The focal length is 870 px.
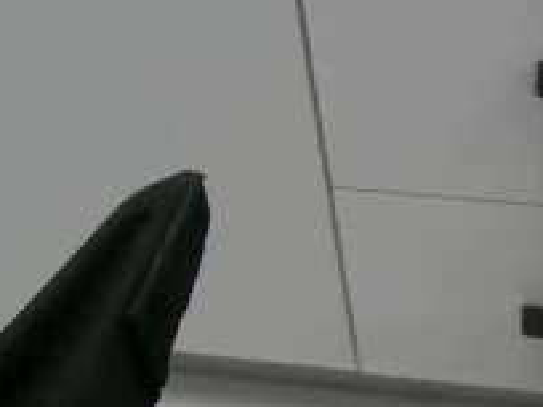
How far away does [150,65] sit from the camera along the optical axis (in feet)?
1.835

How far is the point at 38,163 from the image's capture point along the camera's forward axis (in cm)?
65.2

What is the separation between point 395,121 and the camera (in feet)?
1.740

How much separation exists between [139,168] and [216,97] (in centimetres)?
9.5

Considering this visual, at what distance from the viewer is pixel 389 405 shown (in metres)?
0.795

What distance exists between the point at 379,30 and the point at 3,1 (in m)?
0.225

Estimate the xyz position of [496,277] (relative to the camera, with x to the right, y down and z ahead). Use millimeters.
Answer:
(160, 52, 597)

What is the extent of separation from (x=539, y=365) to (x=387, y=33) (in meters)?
0.308

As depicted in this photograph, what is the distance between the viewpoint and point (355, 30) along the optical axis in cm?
49.6

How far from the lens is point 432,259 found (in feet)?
1.972

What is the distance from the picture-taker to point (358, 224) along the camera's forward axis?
60.0 centimetres

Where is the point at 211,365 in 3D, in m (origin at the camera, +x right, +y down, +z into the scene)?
(-0.052, 0.155, 0.849)

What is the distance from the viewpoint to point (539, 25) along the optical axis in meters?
0.456

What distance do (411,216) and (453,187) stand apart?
42mm

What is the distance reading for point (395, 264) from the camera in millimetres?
616

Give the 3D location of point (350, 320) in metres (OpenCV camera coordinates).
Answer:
(0.063, 0.091, 0.675)
